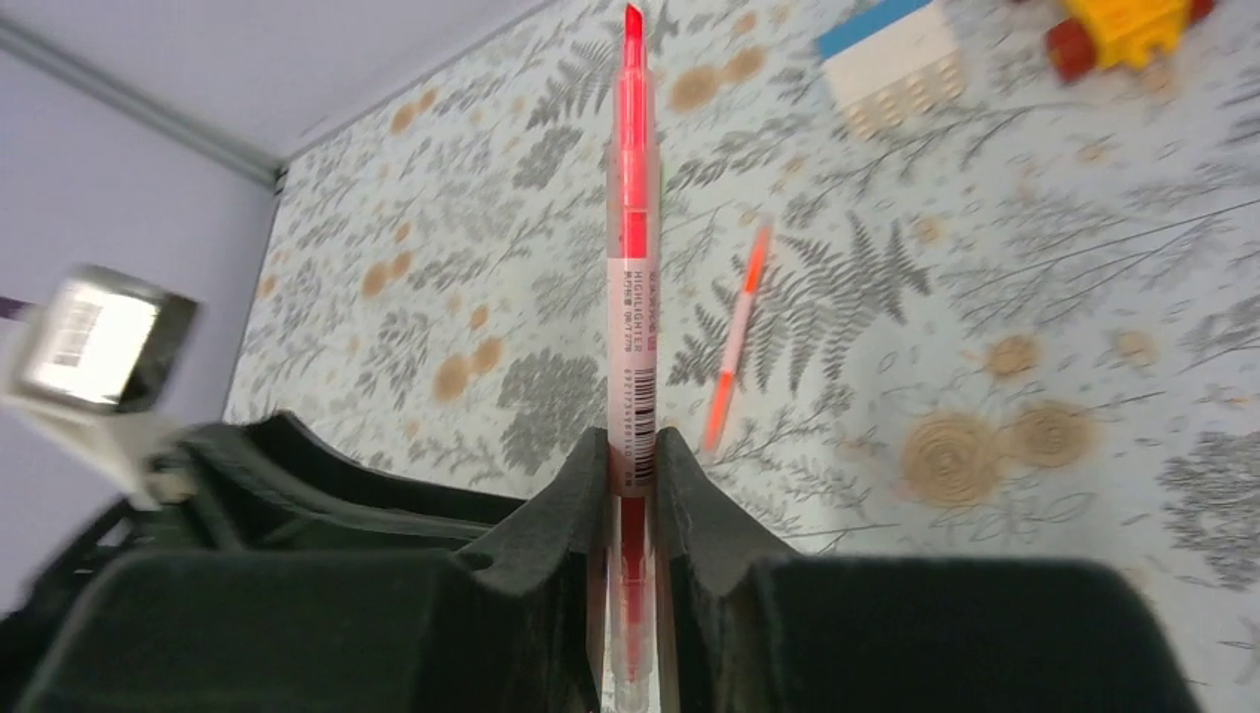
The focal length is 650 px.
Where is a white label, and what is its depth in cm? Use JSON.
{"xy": [632, 274], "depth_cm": 11.9}
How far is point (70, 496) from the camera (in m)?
0.675
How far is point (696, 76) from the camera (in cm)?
46.8
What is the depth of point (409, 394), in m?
0.538
